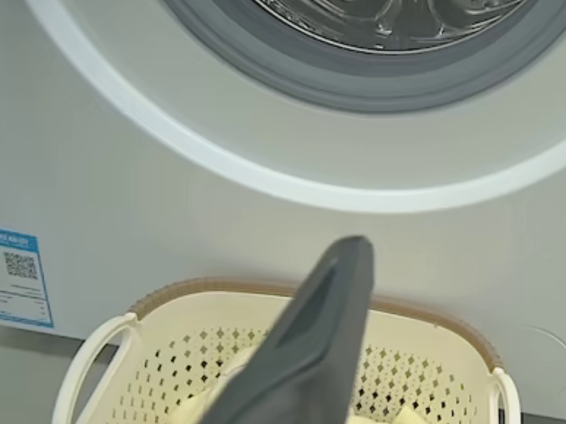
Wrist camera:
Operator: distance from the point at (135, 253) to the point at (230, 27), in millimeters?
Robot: Approx. 213 millimeters
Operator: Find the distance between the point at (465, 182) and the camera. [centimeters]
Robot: Approx. 53.4 centimeters
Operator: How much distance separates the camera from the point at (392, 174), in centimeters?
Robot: Approx. 55.1 centimeters
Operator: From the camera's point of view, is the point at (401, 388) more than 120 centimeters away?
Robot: No
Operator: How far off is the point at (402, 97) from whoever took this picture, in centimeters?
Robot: Approx. 51.1 centimeters
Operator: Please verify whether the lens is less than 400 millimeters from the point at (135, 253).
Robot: No
